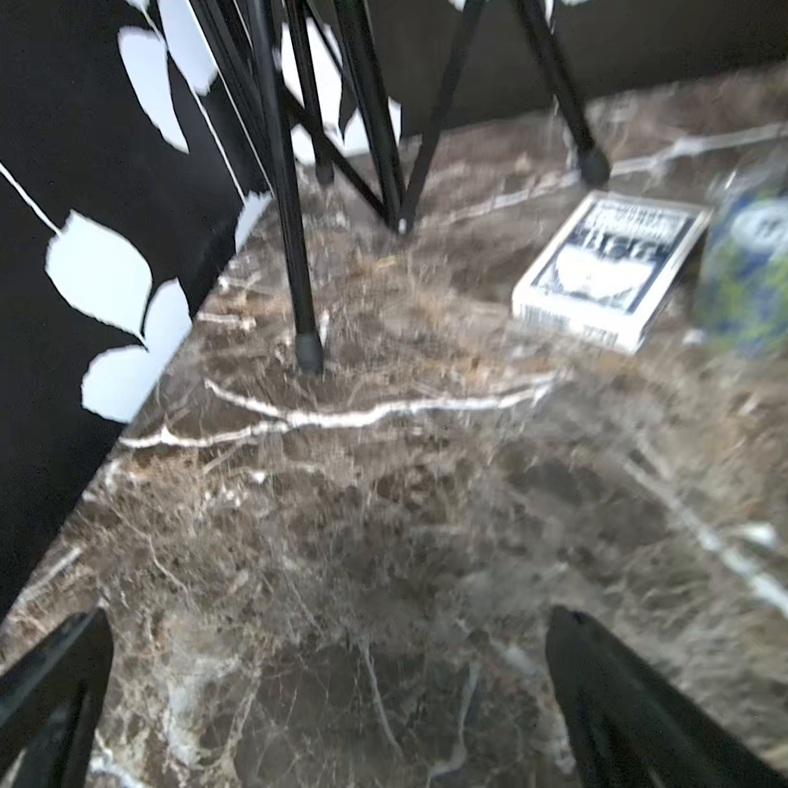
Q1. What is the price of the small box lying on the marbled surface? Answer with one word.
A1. Unknown

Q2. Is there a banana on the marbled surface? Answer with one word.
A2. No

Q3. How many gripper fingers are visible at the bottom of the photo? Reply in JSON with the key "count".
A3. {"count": 2}

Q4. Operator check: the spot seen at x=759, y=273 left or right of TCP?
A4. right

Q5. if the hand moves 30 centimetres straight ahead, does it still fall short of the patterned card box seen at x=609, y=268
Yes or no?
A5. no

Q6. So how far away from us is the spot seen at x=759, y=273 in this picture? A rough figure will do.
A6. ~18 centimetres

